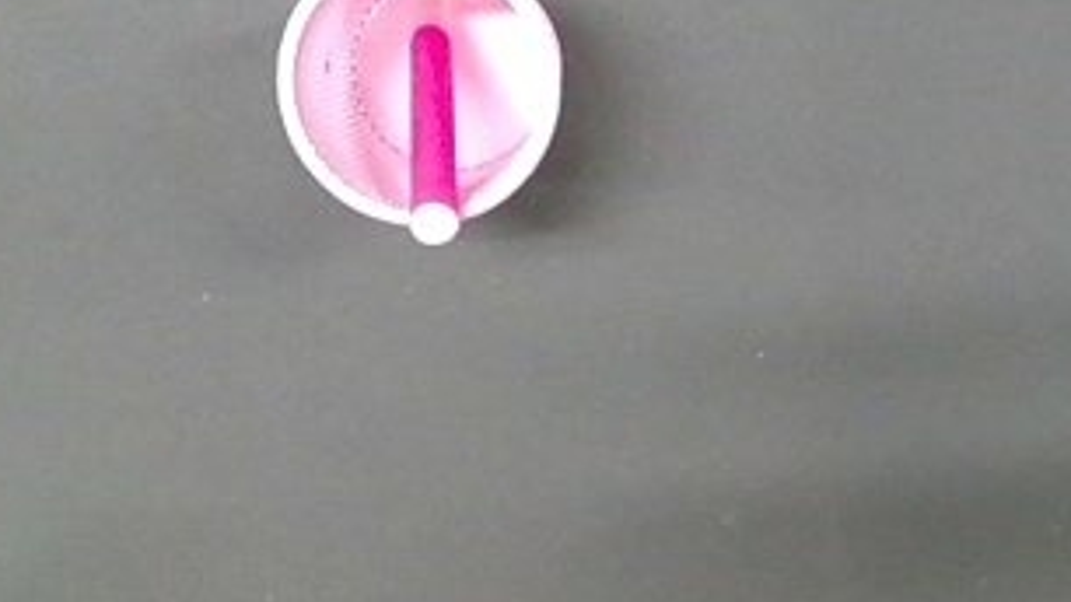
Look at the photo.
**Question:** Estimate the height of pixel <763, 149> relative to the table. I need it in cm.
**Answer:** 0.0 cm

